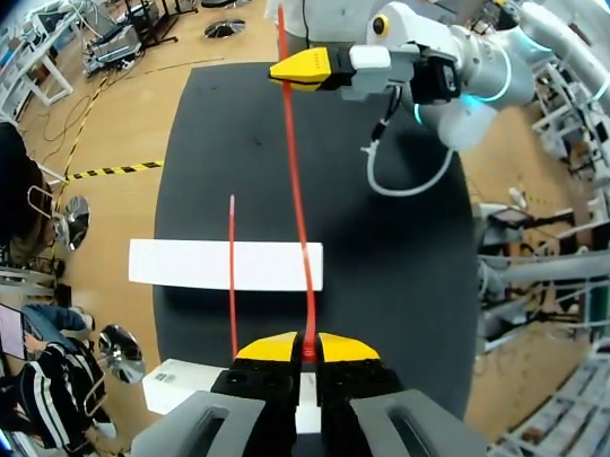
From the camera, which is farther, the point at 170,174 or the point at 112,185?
the point at 112,185

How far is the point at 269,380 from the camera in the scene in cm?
6.3

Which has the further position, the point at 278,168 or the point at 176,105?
the point at 176,105

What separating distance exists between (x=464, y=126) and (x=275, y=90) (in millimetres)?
399

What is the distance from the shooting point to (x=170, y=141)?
0.428m

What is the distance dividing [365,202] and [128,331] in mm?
1406

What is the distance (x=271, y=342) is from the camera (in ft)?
0.300

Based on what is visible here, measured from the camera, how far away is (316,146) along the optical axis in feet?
1.499

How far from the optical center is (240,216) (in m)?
0.414

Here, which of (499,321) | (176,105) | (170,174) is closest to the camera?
(170,174)

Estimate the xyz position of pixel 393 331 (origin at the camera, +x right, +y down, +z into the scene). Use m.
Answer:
(0.167, 0.195, 0.403)

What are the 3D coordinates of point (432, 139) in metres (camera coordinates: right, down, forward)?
(0.309, -0.220, 0.498)

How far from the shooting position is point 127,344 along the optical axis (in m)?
0.975

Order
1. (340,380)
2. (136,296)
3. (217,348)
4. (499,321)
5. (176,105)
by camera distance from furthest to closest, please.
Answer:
1. (176,105)
2. (136,296)
3. (499,321)
4. (217,348)
5. (340,380)

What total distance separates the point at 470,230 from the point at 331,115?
1.356 ft

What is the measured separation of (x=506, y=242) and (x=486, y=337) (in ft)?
1.780

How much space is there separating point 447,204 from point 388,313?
276mm

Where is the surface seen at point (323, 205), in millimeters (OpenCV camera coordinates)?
(34, -41, 434)

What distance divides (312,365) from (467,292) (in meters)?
0.369

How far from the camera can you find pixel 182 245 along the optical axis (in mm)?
289

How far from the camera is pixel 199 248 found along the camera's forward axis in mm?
291

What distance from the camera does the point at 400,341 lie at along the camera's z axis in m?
0.400

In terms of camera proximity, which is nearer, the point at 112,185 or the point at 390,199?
the point at 390,199
